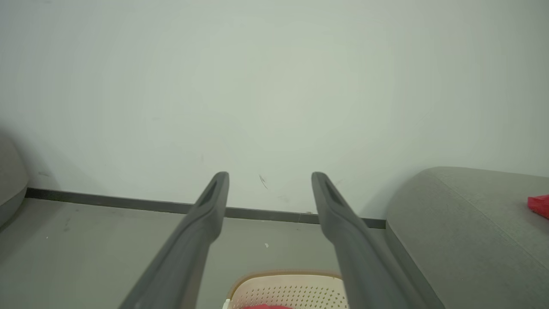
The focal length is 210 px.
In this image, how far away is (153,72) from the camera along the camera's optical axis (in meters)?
0.55

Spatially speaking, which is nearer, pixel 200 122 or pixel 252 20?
pixel 252 20

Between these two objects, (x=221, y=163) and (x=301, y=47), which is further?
(x=221, y=163)

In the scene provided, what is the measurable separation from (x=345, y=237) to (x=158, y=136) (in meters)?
0.68

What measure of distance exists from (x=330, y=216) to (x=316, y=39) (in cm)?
54.5

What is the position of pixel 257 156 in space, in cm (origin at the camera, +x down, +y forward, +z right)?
(2.3, 67.3, -5.1)

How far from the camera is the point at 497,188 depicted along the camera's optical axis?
1.618 feet

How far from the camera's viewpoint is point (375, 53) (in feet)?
1.78

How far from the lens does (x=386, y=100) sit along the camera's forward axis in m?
0.60

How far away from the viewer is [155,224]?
69.4 centimetres

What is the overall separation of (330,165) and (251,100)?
1.070ft

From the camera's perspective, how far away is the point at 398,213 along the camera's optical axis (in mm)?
659

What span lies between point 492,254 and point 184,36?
82.6 centimetres

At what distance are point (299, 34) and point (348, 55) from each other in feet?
0.46

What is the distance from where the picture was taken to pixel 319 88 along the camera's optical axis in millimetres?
582

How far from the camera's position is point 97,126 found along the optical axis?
61.4cm

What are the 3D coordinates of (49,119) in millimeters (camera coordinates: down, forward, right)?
(-91, 599, -664)

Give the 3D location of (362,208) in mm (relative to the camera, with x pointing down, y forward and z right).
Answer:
(219, 783, 331)

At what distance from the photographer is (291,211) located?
0.78m

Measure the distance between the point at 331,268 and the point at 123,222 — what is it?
680 millimetres

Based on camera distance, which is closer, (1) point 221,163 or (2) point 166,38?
(2) point 166,38
